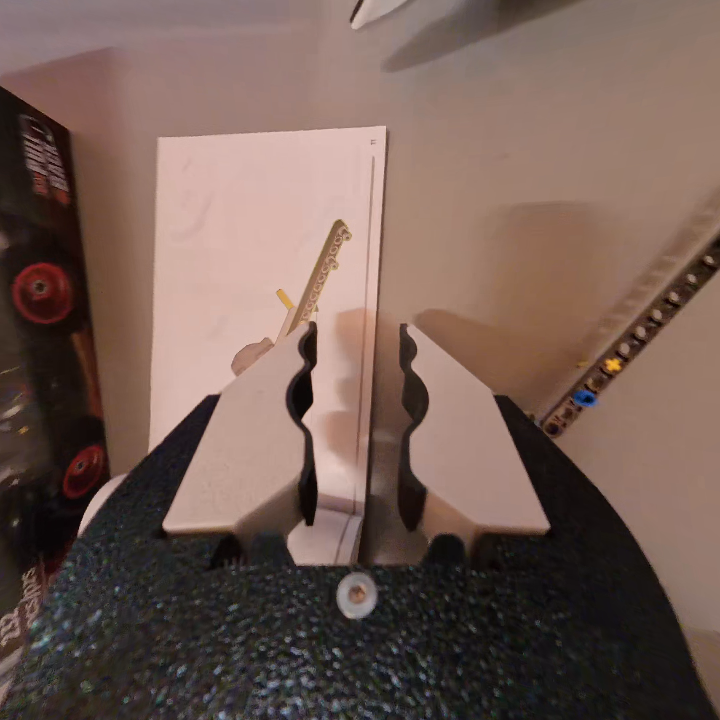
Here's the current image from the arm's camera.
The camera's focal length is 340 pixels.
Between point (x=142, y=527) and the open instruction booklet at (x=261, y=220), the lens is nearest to point (x=142, y=527).
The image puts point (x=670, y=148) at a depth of 6.1 inches.
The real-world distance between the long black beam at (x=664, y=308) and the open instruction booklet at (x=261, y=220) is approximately 7.2 inches.
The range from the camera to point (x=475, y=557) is 2.6 inches.
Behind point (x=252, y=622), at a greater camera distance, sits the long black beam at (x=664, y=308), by 3.0 inches.
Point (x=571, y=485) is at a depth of 2.8 inches.
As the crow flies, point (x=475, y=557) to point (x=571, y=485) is 1.0 inches.
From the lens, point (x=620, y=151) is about 6.2 inches away.
